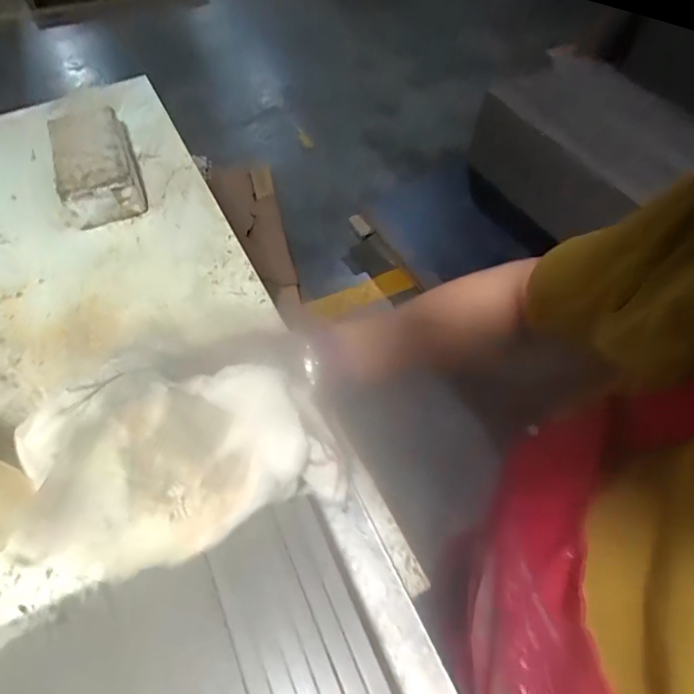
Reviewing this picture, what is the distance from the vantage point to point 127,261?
2.182ft

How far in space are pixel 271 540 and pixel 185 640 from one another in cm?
9.1

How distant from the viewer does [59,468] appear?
322 mm

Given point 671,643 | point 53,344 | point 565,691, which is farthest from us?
point 53,344

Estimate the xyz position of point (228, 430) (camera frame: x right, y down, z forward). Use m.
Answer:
(-0.086, 0.061, 0.329)

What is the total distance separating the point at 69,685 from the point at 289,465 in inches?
8.28

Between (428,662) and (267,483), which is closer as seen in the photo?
(267,483)

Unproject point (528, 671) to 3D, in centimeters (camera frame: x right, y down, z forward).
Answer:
(9.2, 16.4, 23.0)

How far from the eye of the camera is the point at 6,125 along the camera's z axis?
2.935ft

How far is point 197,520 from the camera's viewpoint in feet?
1.081

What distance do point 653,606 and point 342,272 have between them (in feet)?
5.787

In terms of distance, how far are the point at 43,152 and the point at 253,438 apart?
787mm

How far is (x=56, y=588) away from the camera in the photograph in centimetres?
44.1

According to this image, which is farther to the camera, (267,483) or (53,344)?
(53,344)

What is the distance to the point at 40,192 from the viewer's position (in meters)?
0.745

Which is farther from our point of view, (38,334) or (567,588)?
(38,334)

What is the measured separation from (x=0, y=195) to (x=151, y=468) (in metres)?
0.699

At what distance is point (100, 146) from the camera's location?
27.76 inches

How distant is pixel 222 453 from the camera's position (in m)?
0.329

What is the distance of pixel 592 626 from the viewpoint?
18.1 centimetres

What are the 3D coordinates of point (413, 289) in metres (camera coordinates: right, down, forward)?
(0.241, -0.210, 1.651)

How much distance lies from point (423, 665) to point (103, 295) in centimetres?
57.5

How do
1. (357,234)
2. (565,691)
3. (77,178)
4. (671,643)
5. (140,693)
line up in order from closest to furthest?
1. (671,643)
2. (565,691)
3. (140,693)
4. (77,178)
5. (357,234)
